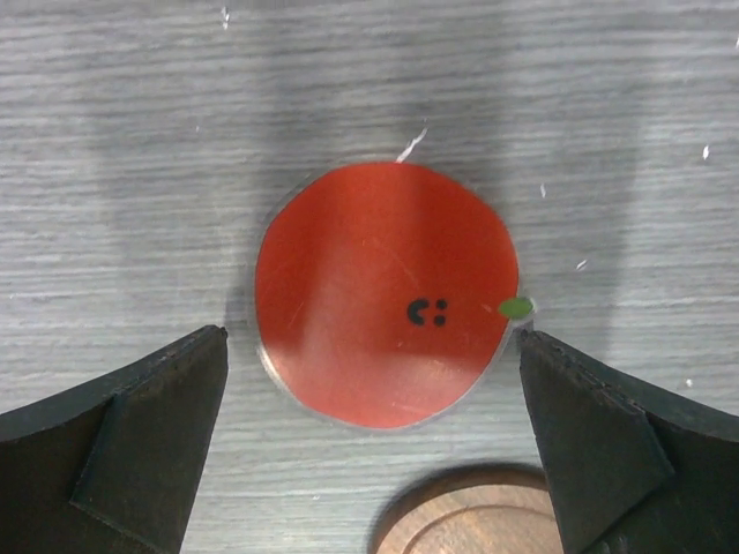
Query: gripper aperture needed for the red-orange coaster @ [386, 266]?
Result: 77 millimetres
Query: In terms of depth, which comes first from the camera: the wooden coaster @ [480, 513] or the red-orange coaster @ [386, 266]?
Result: the red-orange coaster
